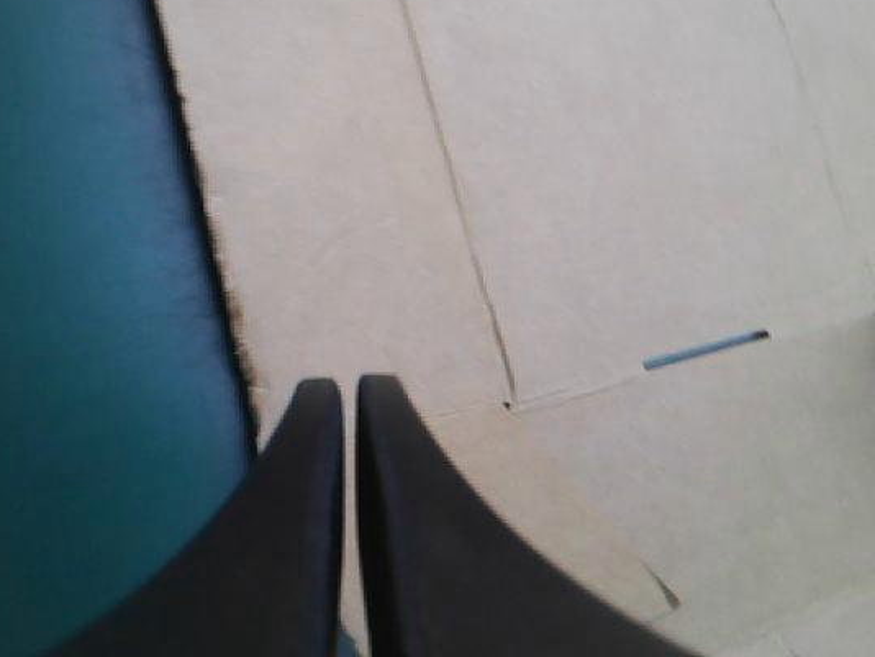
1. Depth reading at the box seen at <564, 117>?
33.7 cm
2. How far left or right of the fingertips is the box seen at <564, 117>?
9.2 cm to the right
